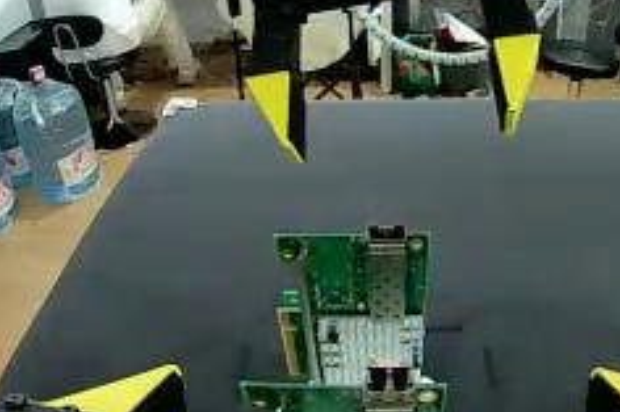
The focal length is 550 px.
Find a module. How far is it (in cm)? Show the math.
Location: (353, 321)
Endpoints: (279, 308), (423, 303)
Apparent size = √((423 − 279)² + (308 − 303)²) = 144 px
Real size ≈ 6.7 cm
Depth = focal length × real size ÷ apparent size = 550 × 6.7 ÷ 144 = 25.6 cm
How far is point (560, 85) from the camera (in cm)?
261.1
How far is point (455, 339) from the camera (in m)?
0.367
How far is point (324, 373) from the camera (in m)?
0.267
